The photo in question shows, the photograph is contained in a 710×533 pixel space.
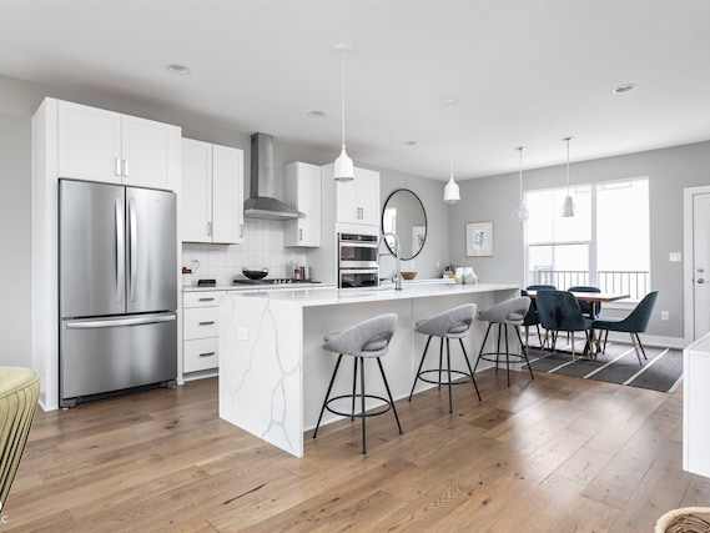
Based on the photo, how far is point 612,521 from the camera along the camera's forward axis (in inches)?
73.8

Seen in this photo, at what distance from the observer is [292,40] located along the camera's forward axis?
303cm

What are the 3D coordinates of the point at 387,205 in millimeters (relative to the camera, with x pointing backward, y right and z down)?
(-6902, 501, -950)

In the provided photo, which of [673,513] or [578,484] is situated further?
[578,484]

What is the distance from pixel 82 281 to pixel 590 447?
12.2ft

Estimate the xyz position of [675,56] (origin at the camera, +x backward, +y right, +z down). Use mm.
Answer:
(-3305, 2367, -1548)

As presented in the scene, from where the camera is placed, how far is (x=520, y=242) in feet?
23.9

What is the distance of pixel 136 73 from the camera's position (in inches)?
137

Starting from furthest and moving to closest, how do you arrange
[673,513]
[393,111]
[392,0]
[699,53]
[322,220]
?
[322,220]
[393,111]
[699,53]
[392,0]
[673,513]

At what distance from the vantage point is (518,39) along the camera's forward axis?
3.04 metres

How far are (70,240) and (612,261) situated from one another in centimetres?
699

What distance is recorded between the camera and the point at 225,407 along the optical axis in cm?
310

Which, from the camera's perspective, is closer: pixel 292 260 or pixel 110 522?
pixel 110 522

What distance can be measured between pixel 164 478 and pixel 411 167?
18.7 ft

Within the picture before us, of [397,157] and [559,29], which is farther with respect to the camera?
[397,157]

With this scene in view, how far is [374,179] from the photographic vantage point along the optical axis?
19.8 feet

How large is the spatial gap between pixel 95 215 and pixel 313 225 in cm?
259

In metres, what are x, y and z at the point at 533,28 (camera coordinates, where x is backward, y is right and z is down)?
(-2.90, 1.16, -1.55)

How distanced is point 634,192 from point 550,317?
298 centimetres

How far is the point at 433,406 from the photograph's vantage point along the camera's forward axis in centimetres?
336

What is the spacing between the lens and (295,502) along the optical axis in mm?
2004

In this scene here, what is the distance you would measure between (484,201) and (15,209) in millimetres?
6572

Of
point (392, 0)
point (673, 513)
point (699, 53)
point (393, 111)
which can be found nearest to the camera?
point (673, 513)
